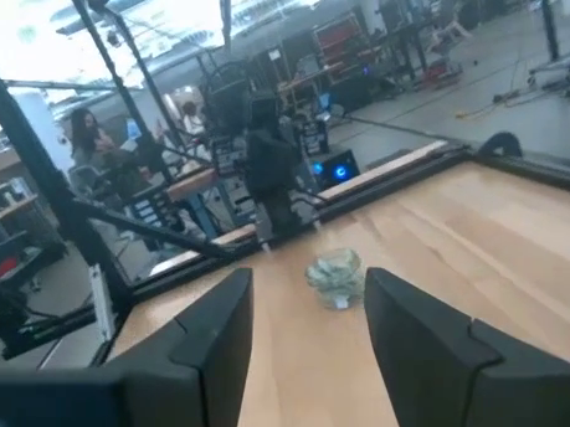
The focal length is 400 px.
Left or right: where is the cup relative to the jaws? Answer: right
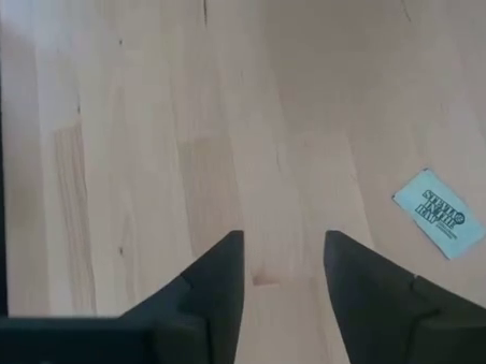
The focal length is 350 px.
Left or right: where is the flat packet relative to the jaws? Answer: right
